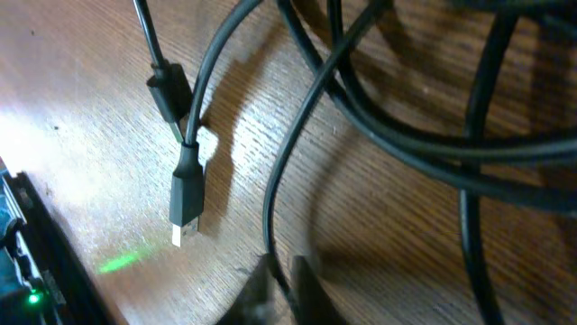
The plug at (187, 190) is located 5.1 centimetres from the end effector's fingertips.
